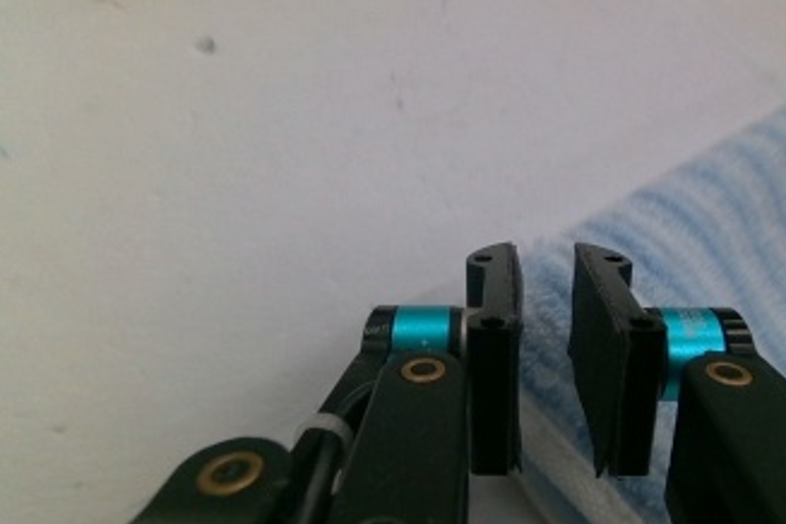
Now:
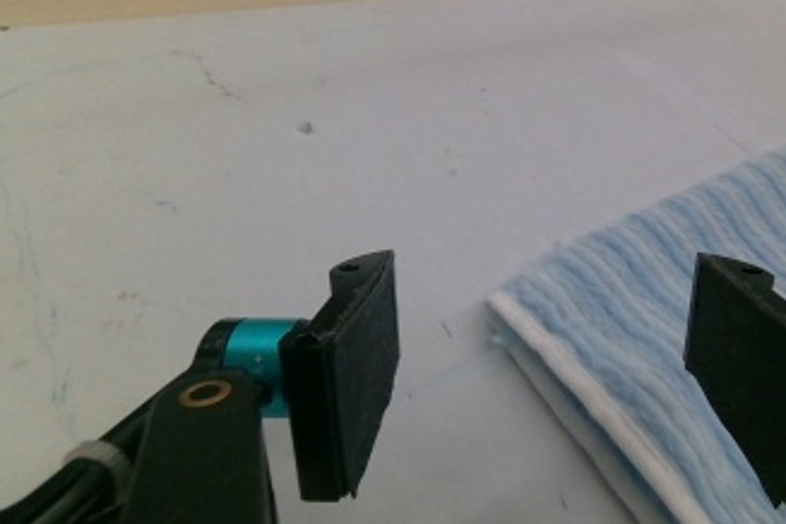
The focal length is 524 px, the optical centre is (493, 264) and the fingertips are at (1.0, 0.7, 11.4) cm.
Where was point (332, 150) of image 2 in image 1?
[241, 75]
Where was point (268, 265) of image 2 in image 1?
[136, 229]
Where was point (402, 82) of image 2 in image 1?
out of view
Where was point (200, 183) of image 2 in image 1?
[51, 117]
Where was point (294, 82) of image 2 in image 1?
out of view
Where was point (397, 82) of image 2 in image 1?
out of view
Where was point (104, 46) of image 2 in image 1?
out of view
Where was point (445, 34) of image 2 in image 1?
out of view
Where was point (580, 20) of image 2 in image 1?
out of view
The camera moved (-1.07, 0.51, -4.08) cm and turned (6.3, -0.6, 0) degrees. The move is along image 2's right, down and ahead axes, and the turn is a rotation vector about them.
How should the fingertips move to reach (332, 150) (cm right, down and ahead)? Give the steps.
In image 1: (241, 75)
Lens distortion: small
Without the rotation = (241, 75) rotated by (-6.3, 0.6, 0) degrees = (256, 139)
Shift in x = 256 − 332 = -76 px
Pixels from centre = 256 − 493 = -237 px
Depth = (focal length × move right − pixels from centre × move ahead) ÷ shift = (524 × (-1.07) − (-237) × (-4.08)) ÷ (-76) = (-560.68 − 966.96) ÷ (-76) = -1527.64 ÷ (-76) = 20.1 cm
Right of the camera = (x − centre x) × depth ÷ focal length = (332 − 493) × 20.1 ÷ 524 = -6.2 cm
Down from the camera = (y − centre y) × depth ÷ focal length = (150 − 264) × 20.1 ÷ 524 = -4.4 cm
From the fingertips = (right, down, depth) − fingertips = (-6.2, -4.4, 20.1) − (1.0, 0.7, 11.4) = (-7.2, -5.1, 8.7) cm
Is that point where the fingertips would close? no
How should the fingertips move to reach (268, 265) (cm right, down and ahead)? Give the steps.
In image 1: (136, 229)
Lens distortion: small
Without the rotation = (136, 229) rotated by (-6.3, 0.6, 0) degrees = (144, 287)
Shift in x = 144 − 268 = -124 px
Pixels from centre = 144 − 493 = -349 px
Depth = (focal length × move right − pixels from centre × move ahead) ÷ shift = (524 × (-1.07) − (-349) × (-4.08)) ÷ (-124) = (-560.68 − 1423.92) ÷ (-124) = -1984.6 ÷ (-124) = 16.0 cm
Right of the camera = (x − centre x) × depth ÷ focal length = (268 − 493) × 16.0 ÷ 524 = -6.9 cm
Down from the camera = (y − centre y) × depth ÷ focal length = (265 − 264) × 16.0 ÷ 524 = 0.0 cm
From the fingertips = (right, down, depth) − fingertips = (-6.9, 0.0, 16.0) − (1.0, 0.7, 11.4) = (-7.9, -0.7, 4.6) cm
Is that point where the fingertips would close? no
